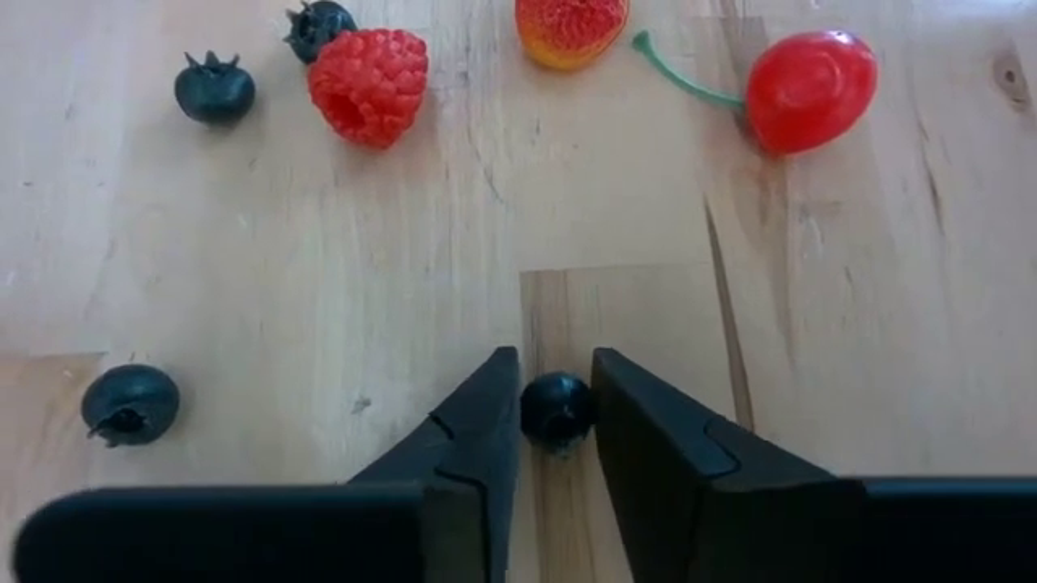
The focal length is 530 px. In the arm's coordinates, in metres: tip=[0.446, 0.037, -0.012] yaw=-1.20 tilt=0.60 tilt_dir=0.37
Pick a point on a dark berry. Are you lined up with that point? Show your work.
Dark berry: pixel (556, 410)
Spot straight below the gripper: (566, 379)
Gap right in the picture ≈ -0.003 m
Gap up in the picture ≈ -0.007 m
Picture right, in the arm's axes = (cos(yaw), sin(yaw)) = (cos(-1.20), sin(-1.20)) = (0.362, -0.932)
Picture up, in the arm's axes = (-sin(yaw), cos(yaw)) = (0.932, 0.362)
Move = gap right × picture right + gap up × picture up = -0.003 × (0.362, -0.932) + (-0.007) × (0.932, 0.362) = (-0.008, 0.000) m
New position = tip + move = (0.446, 0.037) + (-0.008, 0.000) = (0.438, 0.037) m
Length of the move = √((-0.008)² + 0.000²) = 0.008 m
Lined up (within 0.02 m)? 0.008 < 0.02, so yes
